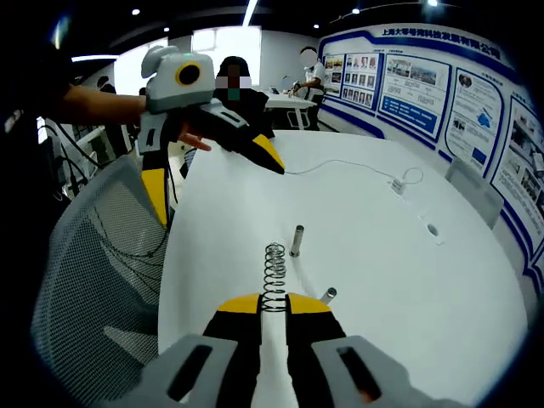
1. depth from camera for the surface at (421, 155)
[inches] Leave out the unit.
65.9
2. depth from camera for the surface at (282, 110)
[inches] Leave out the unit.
86.3
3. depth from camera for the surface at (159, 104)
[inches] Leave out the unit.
5.2
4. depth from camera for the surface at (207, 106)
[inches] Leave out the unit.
6.8
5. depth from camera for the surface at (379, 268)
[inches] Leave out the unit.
10.2
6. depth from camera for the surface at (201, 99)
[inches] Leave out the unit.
6.5
